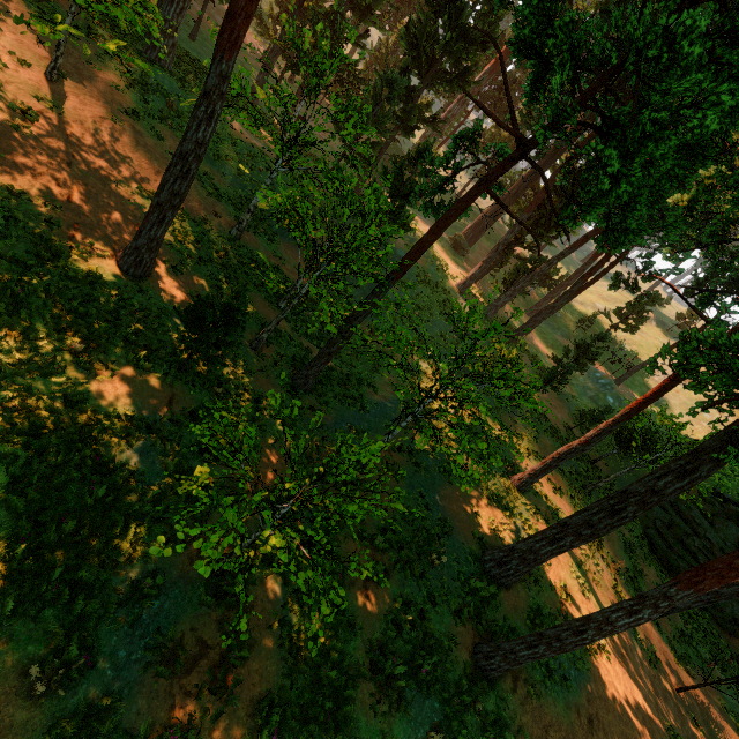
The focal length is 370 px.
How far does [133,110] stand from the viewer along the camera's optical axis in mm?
18906

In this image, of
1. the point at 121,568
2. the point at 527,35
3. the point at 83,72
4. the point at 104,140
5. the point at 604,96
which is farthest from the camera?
the point at 83,72

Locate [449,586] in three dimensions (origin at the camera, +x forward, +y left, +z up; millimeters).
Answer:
(12148, -2638, -7118)

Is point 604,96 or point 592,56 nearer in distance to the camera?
point 592,56

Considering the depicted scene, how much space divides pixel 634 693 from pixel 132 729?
16673 millimetres

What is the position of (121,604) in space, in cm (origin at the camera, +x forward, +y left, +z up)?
(704, 472, -448)

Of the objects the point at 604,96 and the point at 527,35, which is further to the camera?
the point at 604,96

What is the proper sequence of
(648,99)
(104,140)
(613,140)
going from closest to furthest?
(648,99) < (613,140) < (104,140)

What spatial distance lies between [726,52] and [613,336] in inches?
2039

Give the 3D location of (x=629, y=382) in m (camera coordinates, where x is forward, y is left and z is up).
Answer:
(46.53, -32.79, -1.67)

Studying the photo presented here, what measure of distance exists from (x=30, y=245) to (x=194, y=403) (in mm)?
6513

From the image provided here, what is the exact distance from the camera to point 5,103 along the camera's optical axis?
43.2 feet

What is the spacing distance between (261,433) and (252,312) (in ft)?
21.8

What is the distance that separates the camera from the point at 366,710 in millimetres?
8398

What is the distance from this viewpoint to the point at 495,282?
3341cm

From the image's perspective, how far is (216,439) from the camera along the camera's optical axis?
685 cm

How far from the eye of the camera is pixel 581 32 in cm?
980

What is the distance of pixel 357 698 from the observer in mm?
8469

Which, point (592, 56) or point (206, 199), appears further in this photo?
point (206, 199)

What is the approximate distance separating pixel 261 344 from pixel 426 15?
29528 mm

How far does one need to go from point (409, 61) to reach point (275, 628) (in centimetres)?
3643

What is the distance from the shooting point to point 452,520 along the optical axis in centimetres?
1441

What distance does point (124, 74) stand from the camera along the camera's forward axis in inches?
766
